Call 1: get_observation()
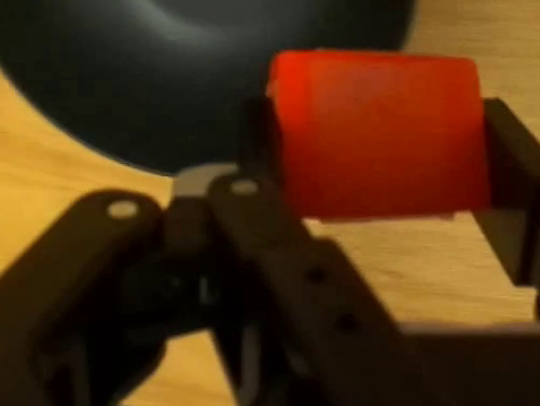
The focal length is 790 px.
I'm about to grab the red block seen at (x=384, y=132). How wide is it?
Around 0.042 m, I'd say.
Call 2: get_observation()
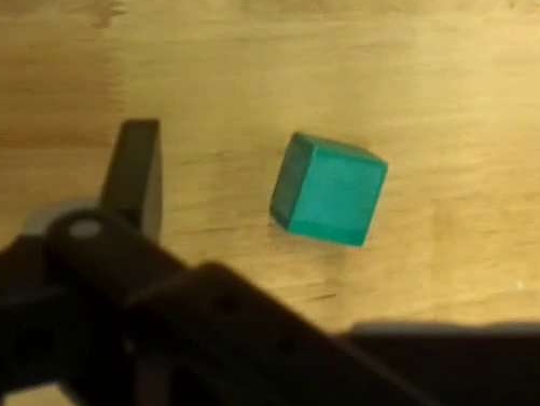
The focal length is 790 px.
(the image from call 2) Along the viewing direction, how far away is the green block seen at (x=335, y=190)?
Close to 0.298 m.
